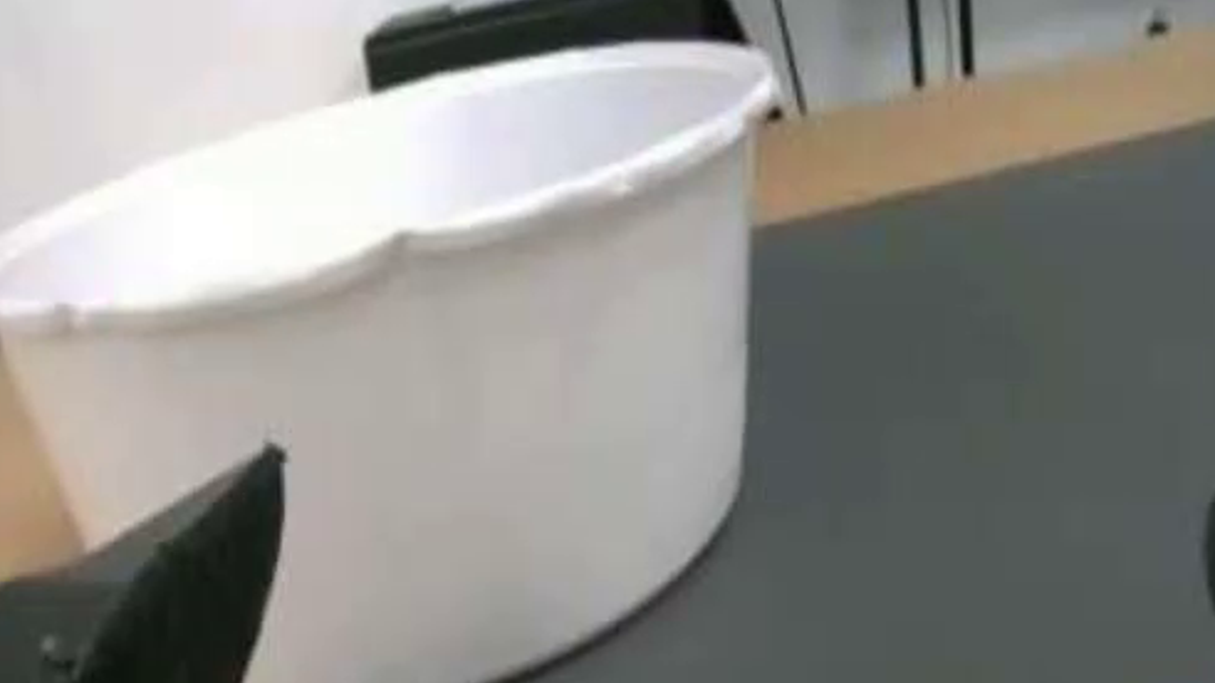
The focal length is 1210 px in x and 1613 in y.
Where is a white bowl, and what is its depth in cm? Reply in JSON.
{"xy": [463, 290], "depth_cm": 26.3}
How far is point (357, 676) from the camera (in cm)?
29.8
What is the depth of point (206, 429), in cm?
27.0
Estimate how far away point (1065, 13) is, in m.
3.167
